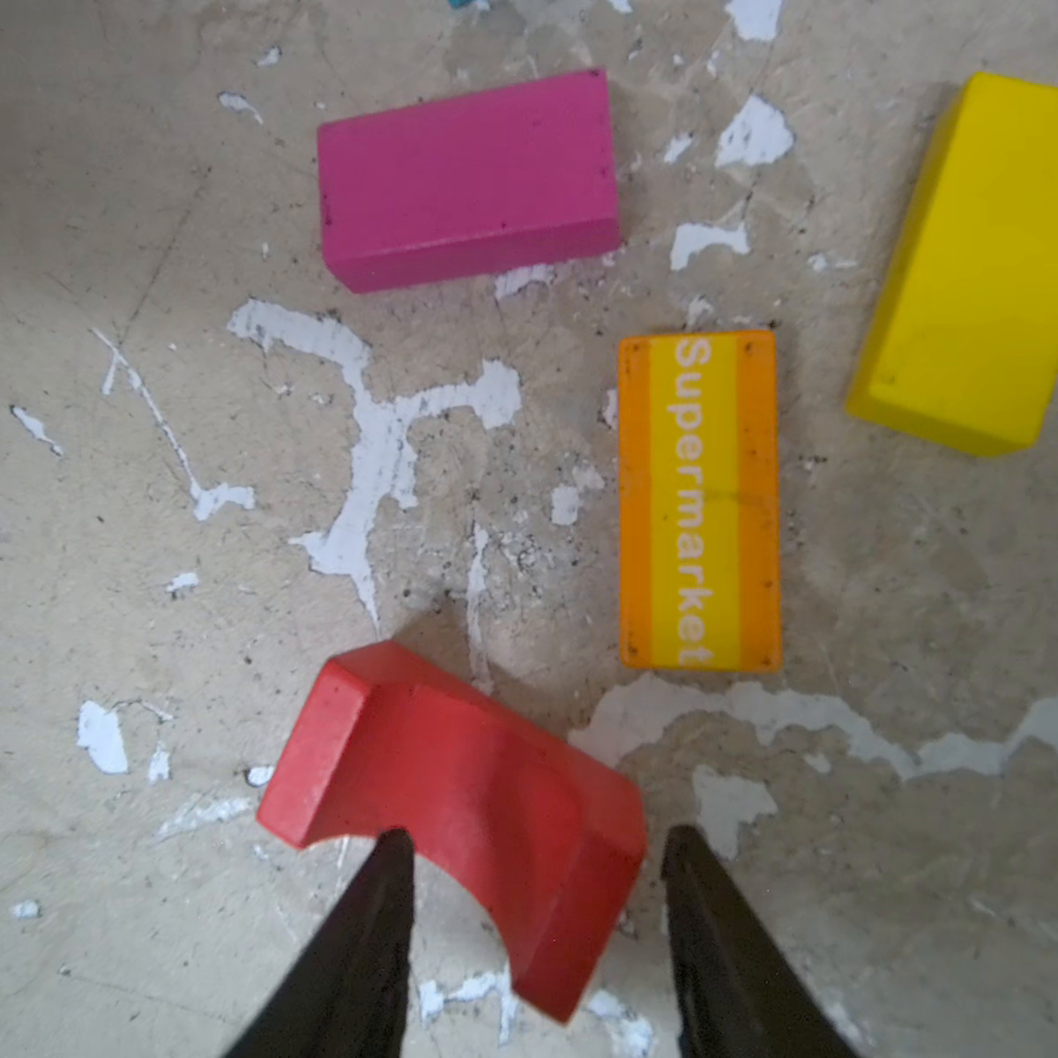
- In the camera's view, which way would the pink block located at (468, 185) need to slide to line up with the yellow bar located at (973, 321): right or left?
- Right
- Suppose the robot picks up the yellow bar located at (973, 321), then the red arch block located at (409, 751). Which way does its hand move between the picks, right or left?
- Left
